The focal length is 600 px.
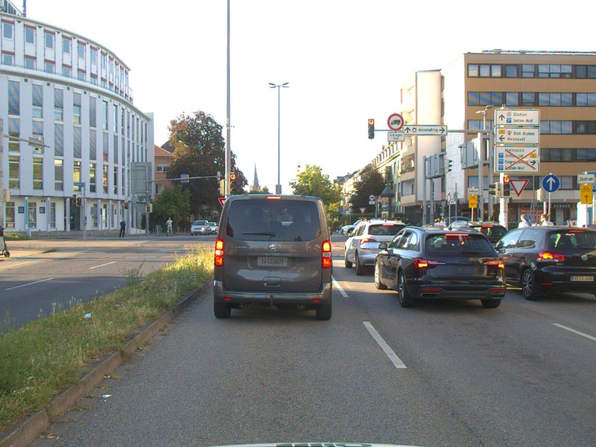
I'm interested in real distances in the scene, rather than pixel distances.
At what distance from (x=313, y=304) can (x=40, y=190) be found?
59939 mm

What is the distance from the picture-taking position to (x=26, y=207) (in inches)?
2423

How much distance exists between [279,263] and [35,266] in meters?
14.9

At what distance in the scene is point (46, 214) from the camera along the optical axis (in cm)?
6467

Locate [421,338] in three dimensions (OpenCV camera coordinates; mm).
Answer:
(1669, 1475, 8137)

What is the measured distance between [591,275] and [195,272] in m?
8.41

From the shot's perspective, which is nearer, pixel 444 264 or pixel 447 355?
pixel 447 355

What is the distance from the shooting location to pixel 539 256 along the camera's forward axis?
12030 mm

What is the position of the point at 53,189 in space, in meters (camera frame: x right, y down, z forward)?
(-26.05, -3.47, 63.71)

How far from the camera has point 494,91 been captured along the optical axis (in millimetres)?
63530

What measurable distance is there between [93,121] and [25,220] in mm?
13832

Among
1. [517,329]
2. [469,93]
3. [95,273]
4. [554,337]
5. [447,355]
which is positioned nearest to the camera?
[447,355]

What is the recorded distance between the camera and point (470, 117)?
63.4 m

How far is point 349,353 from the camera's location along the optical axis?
23.2ft

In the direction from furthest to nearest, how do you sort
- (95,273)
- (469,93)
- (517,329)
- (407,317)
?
(469,93) → (95,273) → (407,317) → (517,329)

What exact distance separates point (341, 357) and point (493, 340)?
7.62 ft

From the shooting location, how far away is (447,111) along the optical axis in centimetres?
6831

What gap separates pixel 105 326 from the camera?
291 inches

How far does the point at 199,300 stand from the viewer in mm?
11451

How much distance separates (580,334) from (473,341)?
168 centimetres

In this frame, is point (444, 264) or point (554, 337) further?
point (444, 264)

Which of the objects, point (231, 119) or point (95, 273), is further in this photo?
point (231, 119)

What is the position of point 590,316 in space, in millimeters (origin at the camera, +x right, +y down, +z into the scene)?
(4929, 1482, 10174)
